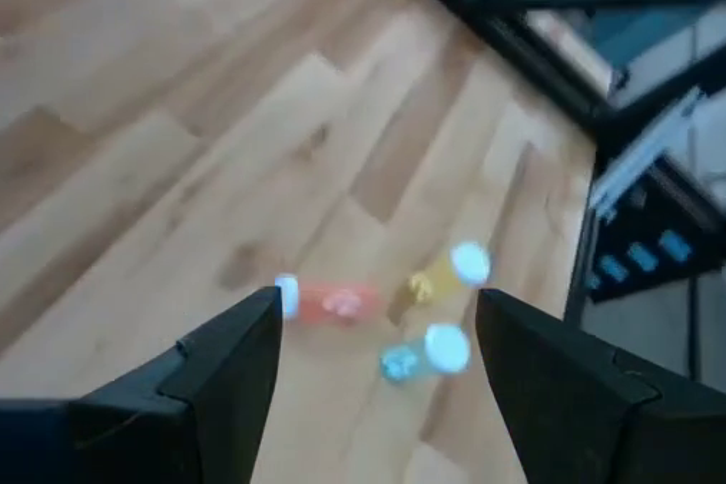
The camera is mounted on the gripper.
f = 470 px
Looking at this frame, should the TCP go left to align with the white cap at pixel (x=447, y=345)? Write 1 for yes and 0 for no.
0
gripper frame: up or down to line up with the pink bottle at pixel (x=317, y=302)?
It's down.
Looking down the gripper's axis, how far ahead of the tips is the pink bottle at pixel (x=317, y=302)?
Estimated 17.4 centimetres.
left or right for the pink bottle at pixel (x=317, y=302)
It's left for the pink bottle at pixel (x=317, y=302).
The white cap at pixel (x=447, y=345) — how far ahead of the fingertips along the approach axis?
About 12.9 centimetres, forward only.
